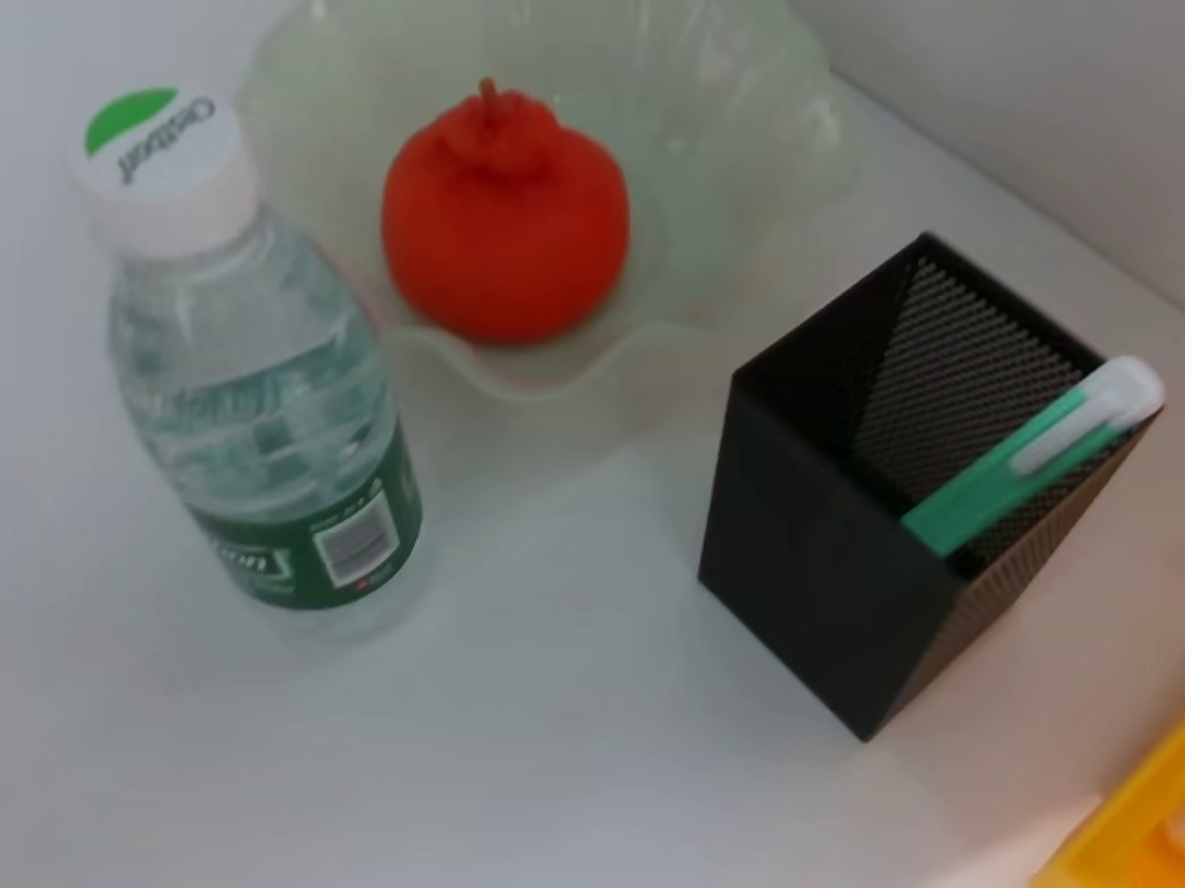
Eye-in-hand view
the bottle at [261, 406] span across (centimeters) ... 5.5
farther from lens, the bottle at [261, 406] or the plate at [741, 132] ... plate
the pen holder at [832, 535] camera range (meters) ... 0.265
